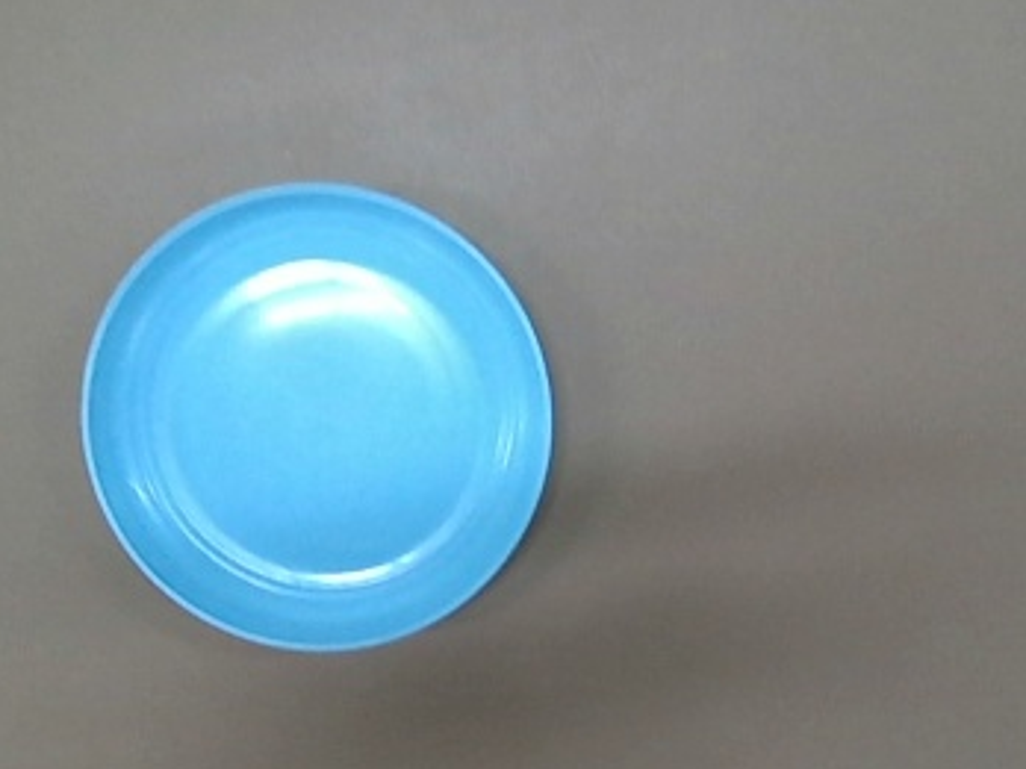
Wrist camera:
the blue plate depth (cm):
49.7
the blue plate est. width (cm):
19.8
